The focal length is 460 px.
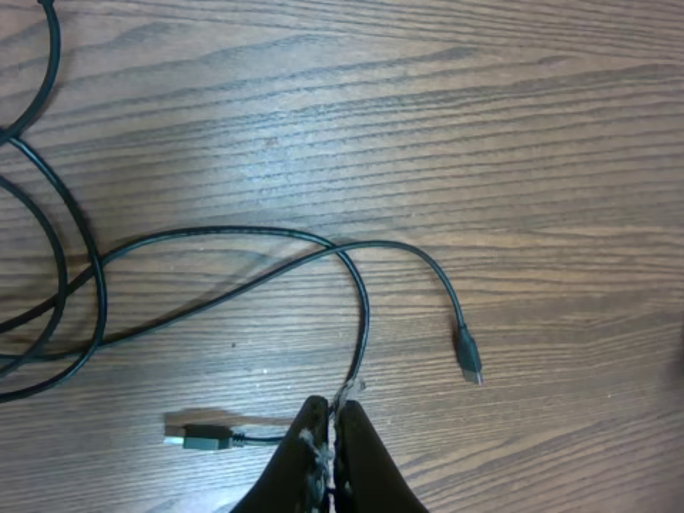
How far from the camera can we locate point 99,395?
26.8 cm

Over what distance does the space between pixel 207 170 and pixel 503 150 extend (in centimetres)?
19.6

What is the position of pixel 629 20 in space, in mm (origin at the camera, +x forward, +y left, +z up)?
(327, -204, 167)

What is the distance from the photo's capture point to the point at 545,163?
0.327 metres

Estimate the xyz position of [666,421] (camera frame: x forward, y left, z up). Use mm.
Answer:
(406, -286, -145)

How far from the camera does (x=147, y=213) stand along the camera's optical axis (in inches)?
10.22

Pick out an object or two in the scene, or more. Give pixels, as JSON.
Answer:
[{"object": "cable", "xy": [96, 285]}]

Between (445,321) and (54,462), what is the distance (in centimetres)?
25.9

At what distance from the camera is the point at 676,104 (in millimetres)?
350

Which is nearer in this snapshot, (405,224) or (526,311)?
(405,224)

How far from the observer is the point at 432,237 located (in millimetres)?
312

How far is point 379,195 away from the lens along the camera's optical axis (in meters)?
0.296

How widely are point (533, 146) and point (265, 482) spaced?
0.316m

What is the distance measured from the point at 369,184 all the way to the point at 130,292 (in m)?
0.157

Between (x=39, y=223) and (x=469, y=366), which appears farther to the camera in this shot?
(x=469, y=366)

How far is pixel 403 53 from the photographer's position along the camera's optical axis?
0.937 feet

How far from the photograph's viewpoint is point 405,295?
1.027 feet

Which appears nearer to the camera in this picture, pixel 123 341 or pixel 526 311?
pixel 123 341
